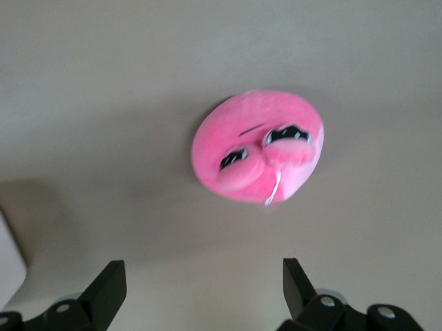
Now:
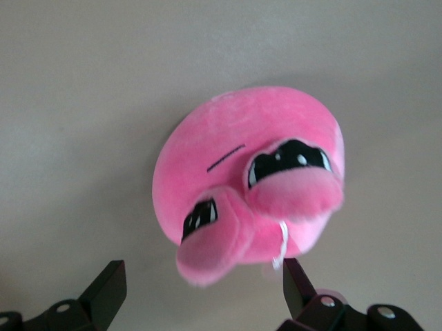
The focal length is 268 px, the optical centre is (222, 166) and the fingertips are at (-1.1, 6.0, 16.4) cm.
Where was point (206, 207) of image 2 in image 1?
[239, 152]
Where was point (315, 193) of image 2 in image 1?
[301, 151]
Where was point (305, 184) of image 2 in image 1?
[296, 148]
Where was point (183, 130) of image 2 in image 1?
[224, 108]
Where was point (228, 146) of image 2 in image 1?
[254, 123]
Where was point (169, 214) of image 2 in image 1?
[207, 159]
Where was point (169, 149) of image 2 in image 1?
[213, 119]
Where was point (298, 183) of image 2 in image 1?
[292, 147]
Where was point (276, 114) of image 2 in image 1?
[286, 110]
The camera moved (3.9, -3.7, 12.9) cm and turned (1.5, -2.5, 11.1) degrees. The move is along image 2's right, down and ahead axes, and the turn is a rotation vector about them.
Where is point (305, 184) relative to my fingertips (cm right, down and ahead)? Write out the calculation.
Same point in image 1: (296, 148)
Lens distortion: small
With the camera's turn undone = (296, 148) rotated by (-1.5, 2.5, -11.1) degrees = (304, 140)
Shift in y = 140 - 184 = -44 px
Pixels from centre = 140 - 166 = -26 px
Depth = (focal length * move down - pixels from centre * move ahead) / shift = (268 * (-3.7) - (-26) * 12.9) / (-44) = (-991.6 - (-335.4)) / (-44) = -656.2 / (-44) = 14.9 cm
Right of the camera = (x - centre x) * depth / focal length = (305 - 222) * 14.9 / 268 = 4.6 cm
Down from the camera = (y - centre y) * depth / focal length = (184 - 166) * 14.9 / 268 = 1.0 cm
Offset = (right, down, depth) - fingertips = (4.6, 1.0, 14.9) - (-1.1, 6.0, 16.4) = (5.7, -5.0, -1.5) cm
Between the fingers? no
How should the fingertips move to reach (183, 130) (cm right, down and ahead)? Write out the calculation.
Same point in image 1: (224, 108)
Lens distortion: small
With the camera's turn undone = (224, 108) rotated by (-1.5, 2.5, -11.1) degrees = (225, 115)
Shift in x = 225 - 183 = 42 px
Pixels from centre = 225 - 222 = 3 px
Depth = (focal length * move right - pixels from centre * move ahead) / shift = (268 * 3.9 - 3 * 12.9) / 42 = (1045.2 - 38.7) / 42 = 1006.5 / 42 = 24.0 cm
Right of the camera = (x - centre x) * depth / focal length = (183 - 222) * 24.0 / 268 = -3.5 cm
Down from the camera = (y - centre y) * depth / focal length = (130 - 166) * 24.0 / 268 = -3.2 cm
Offset = (right, down, depth) - fingertips = (-3.5, -3.2, 24.0) - (-1.1, 6.0, 16.4) = (-2.4, -9.2, 7.6) cm
Between the fingers? no
